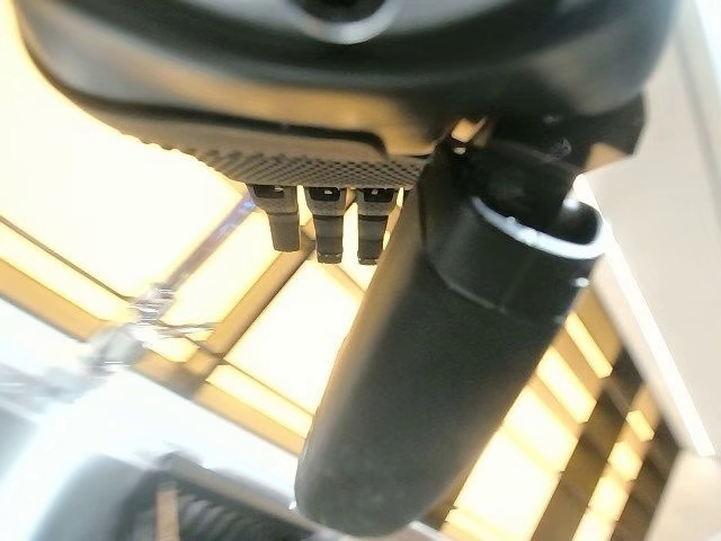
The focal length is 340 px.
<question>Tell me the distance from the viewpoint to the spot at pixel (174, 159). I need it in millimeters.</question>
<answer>531</answer>
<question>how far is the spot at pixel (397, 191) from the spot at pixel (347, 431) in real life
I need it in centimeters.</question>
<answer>7.9</answer>
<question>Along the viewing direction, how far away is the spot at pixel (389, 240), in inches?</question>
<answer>2.5</answer>
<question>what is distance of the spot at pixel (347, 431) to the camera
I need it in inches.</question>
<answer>2.9</answer>
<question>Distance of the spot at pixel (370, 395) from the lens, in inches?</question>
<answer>2.6</answer>
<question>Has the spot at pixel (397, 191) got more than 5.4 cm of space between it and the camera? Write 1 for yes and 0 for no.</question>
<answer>1</answer>
